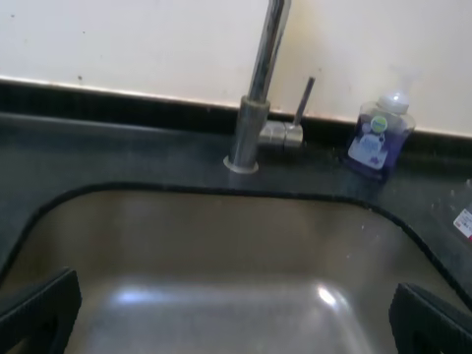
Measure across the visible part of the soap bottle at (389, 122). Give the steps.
Physical size ≈ 7.4 cm
Edges: (361, 109), (410, 133)
Size in pixels = √((410 - 361)² + (133 - 109)²) = 55 px
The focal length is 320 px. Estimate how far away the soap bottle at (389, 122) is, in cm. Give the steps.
Distance from the camera = focal length · physical size / size in pixels = 320 · 7.4 / 55 = 43.1 cm
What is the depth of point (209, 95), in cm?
47.5
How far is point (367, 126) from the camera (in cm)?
46.1
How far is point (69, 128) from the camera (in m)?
0.430
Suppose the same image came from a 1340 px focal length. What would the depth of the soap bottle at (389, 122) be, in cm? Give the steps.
Distance from the camera = focal length · physical size / size in pixels = 1340 · 7.4 / 55 = 180.3 cm
